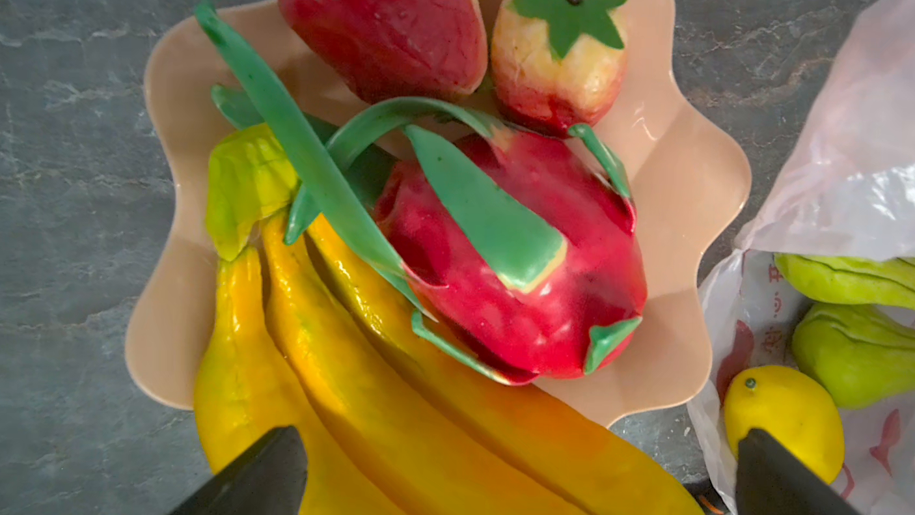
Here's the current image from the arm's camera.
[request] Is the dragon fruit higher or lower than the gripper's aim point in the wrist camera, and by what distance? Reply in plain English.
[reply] The tool-frame vertical offset from the gripper line to the dragon fruit comes out to 1.1 cm up.
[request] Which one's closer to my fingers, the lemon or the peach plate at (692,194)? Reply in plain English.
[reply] Weighing the lemon against the peach plate, the one closer to the hand is the peach plate.
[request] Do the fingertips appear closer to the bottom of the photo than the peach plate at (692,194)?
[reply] Yes.
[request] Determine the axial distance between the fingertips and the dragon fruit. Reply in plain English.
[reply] The dragon fruit lies ahead of the gripper tips, along the gripper axis, by 5.5 cm.
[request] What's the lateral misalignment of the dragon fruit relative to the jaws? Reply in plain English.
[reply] The side-to-side move that centers the gripper on the dragon fruit is 0.5 cm to the right.
